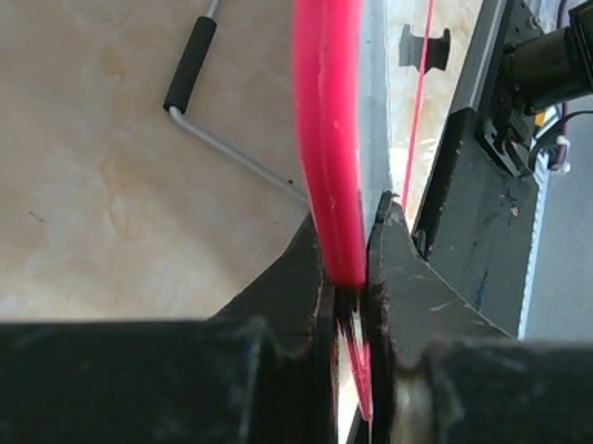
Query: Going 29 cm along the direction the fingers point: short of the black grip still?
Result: no
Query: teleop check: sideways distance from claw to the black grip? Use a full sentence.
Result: Laterally, the black grip lies away from the gripper tips by 7.6 cm left.
